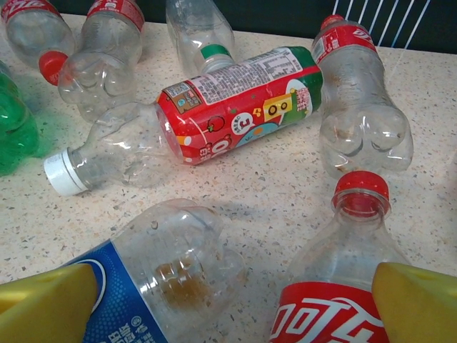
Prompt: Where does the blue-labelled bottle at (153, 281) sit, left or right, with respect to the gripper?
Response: Left, no doubt.

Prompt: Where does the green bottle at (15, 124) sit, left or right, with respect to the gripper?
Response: Left, no doubt.

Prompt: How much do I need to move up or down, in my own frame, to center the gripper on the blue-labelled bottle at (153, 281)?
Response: Looks like 1.4cm down.

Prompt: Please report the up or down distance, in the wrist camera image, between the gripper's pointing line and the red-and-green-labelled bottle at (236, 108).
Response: About 2.7cm up.

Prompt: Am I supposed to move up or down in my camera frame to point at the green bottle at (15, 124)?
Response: The gripper should go up.

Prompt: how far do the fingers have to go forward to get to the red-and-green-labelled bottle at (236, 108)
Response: 12.7cm forward.

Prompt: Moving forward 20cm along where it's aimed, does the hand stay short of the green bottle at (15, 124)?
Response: No.

